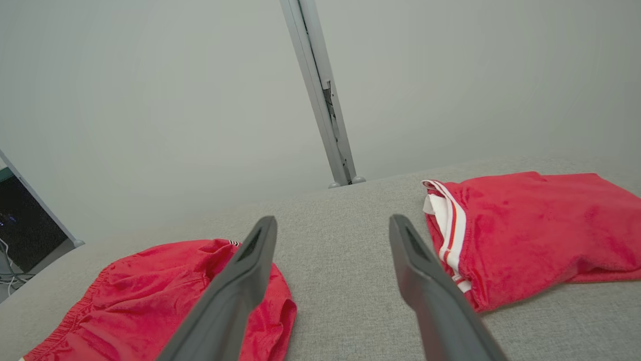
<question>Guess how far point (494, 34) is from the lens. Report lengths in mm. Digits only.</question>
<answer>605</answer>
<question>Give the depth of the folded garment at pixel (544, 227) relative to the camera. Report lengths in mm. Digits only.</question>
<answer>239</answer>
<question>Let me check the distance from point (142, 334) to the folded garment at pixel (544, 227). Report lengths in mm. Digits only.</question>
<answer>397</answer>
